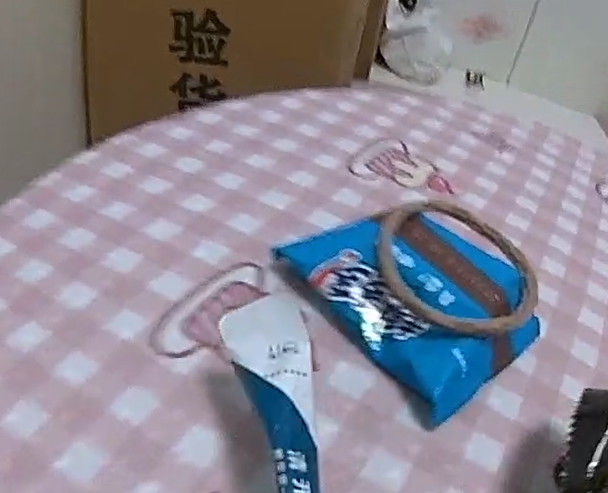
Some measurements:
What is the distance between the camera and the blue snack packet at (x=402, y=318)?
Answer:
7.2 inches.
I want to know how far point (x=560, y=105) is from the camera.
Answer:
57.8 inches.
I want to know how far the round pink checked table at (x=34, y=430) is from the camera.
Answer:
5.7 inches.
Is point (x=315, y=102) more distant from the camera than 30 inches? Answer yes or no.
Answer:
No.
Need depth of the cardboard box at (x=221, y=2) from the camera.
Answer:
33.9 inches.
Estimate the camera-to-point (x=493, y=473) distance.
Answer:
6.2 inches.
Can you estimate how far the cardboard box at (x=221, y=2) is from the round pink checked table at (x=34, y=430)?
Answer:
33.3 inches.
